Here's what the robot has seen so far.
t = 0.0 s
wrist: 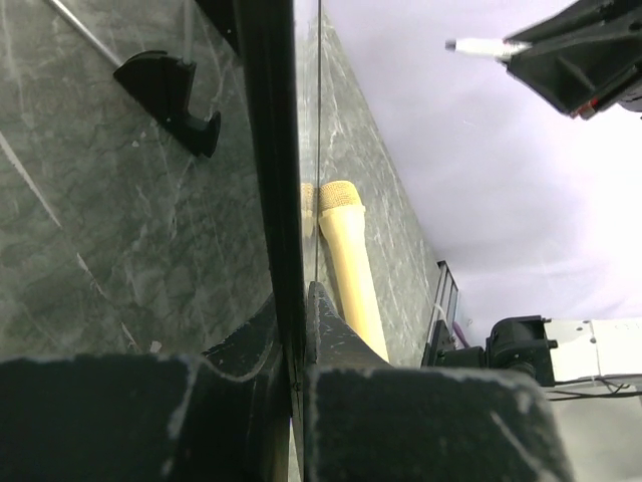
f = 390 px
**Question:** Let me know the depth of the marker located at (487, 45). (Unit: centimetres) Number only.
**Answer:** 25.4

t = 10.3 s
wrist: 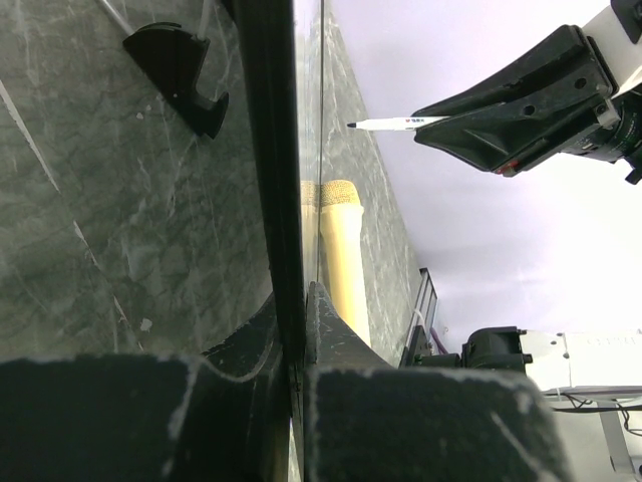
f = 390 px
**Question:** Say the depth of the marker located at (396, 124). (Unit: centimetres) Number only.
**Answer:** 29.4

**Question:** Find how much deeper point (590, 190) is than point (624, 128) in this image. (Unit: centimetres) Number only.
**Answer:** 35.7

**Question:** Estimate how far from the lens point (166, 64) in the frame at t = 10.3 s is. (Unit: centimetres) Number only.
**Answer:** 23.6

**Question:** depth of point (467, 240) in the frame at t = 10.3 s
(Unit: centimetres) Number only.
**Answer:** 77.4

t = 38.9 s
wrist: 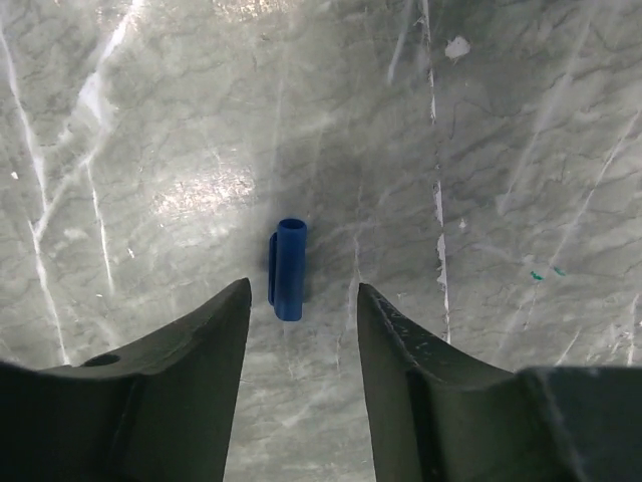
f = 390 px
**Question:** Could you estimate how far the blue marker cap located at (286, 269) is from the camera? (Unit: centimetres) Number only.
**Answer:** 15.0

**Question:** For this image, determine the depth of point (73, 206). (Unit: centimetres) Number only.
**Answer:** 15.3

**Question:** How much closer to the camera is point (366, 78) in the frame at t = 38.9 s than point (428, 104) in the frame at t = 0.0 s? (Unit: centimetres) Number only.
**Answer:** 56.6

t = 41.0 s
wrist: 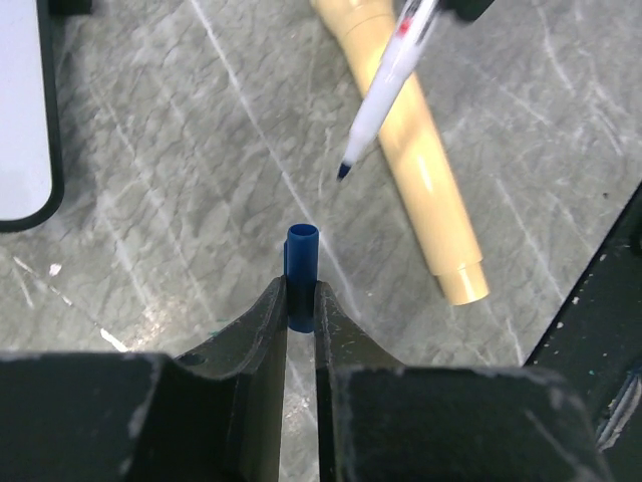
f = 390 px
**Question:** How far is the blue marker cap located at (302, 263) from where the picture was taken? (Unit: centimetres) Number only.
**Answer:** 13.6

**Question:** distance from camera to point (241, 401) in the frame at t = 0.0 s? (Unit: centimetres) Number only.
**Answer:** 4.6

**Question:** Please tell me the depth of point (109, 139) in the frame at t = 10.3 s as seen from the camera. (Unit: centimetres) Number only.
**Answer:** 20.8

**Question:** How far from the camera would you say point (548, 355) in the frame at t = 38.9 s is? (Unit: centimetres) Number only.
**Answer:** 17.7

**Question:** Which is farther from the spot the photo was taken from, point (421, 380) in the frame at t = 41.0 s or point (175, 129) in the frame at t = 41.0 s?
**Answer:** point (175, 129) in the frame at t = 41.0 s

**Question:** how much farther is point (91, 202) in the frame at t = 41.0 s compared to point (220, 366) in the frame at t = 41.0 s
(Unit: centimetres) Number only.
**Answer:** 15.2

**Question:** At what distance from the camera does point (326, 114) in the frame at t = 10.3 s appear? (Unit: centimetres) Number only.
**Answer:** 50.8

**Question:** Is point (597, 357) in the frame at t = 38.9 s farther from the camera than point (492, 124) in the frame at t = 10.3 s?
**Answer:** no

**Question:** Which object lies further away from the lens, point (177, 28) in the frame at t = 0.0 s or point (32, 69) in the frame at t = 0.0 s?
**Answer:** point (177, 28) in the frame at t = 0.0 s

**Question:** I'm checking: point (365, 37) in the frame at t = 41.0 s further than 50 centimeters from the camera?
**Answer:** no

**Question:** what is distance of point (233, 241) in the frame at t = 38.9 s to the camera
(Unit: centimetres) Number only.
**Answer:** 15.7

